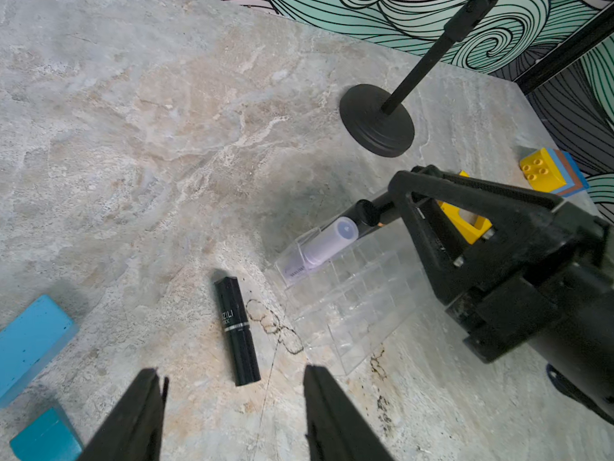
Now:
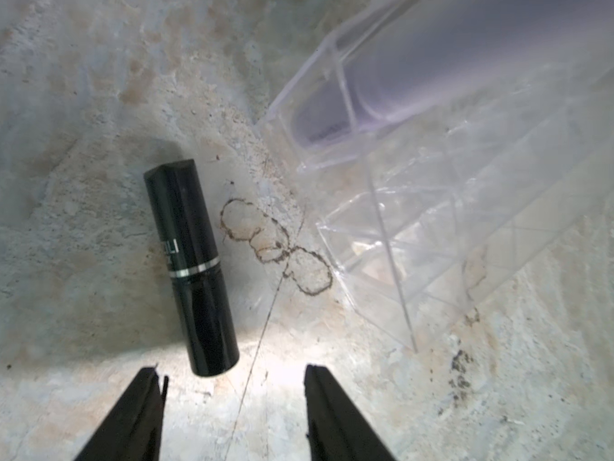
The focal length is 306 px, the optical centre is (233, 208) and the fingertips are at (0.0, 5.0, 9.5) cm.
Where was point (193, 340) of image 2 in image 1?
[238, 365]
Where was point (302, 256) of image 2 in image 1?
[287, 331]
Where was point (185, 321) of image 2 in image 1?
[232, 356]
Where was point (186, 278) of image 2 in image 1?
[234, 330]
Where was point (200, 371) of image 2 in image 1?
[242, 384]
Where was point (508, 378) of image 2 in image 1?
[412, 417]
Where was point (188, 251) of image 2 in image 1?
[235, 316]
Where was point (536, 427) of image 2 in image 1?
[440, 457]
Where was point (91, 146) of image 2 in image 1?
[188, 271]
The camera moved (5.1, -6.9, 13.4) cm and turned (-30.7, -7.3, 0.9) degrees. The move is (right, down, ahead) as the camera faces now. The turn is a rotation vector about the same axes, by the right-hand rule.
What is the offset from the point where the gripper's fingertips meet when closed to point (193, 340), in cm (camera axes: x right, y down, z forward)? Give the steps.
Same point in image 1: (238, 365)
Lens distortion: small
With the camera's turn undone = (238, 365) rotated by (30.7, 7.3, -0.9) degrees = (276, 189)
Parallax in y = 189 - 340 = -151 px
Pixels from centre = 189 - 208 = -19 px
Depth = (focal length * move down - pixels from centre * move ahead) / parallax = (306 * (-6.9) - (-19) * 13.4) / (-151) = (-2111.4 - (-254.6)) / (-151) = -1856.8 / (-151) = 12.3 cm
Right of the camera ~ -1.6 cm
Down from the camera ~ 5.0 cm
Offset = (right, down, depth) - fingertips = (-1.6, 5.0, 12.3) - (0.0, 5.0, 9.5) = (-1.6, 0.0, 2.8) cm
Is that point where the fingertips would close? no
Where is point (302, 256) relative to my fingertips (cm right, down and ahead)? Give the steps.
Same point in image 1: (287, 331)
Lens distortion: small, but non-square pixels can throw off triangulation
Depth by eye ~ 13.7 cm
Right of the camera = (x - centre x) * depth / focal length = (302 - 233) * 13.7 / 306 = 3.1 cm
Down from the camera = (y - centre y) * depth / focal length = (256 - 208) * 13.7 / 306 = 2.1 cm
Offset = (right, down, depth) - fingertips = (3.1, 2.1, 13.7) - (0.0, 5.0, 9.5) = (3.1, -2.9, 4.2) cm
Is that point where the fingertips would close? no
